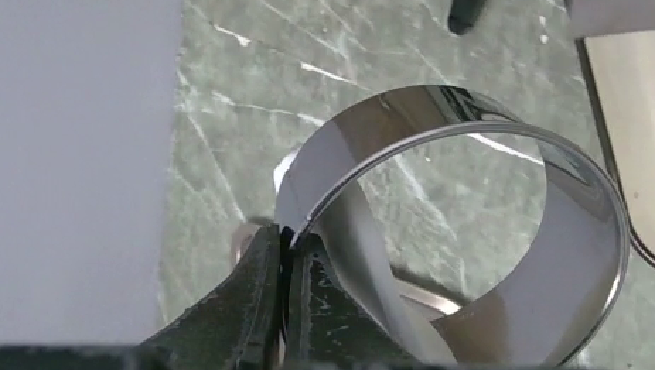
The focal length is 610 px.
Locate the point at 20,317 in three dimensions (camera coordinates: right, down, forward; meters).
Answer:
(-0.297, 0.128, 0.586)

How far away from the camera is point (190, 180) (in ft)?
2.003

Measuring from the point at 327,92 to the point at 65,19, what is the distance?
0.227m

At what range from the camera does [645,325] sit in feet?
1.124

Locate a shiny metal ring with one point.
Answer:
[572, 254]

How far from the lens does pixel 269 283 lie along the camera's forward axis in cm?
10.4

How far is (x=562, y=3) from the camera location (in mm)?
336

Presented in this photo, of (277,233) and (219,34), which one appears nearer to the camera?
(277,233)

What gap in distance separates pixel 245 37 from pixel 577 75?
0.279 metres

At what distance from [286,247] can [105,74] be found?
469 mm

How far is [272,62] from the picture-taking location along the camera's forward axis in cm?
49.9

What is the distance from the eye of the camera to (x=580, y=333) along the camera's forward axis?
14.9cm

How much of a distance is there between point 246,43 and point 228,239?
189 mm

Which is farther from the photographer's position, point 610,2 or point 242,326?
point 610,2

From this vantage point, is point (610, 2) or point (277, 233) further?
point (610, 2)

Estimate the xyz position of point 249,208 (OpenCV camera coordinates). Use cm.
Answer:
(-7.1, 2.1, 55.5)

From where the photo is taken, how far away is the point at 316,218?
0.127 meters

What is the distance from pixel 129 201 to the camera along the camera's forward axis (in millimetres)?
620
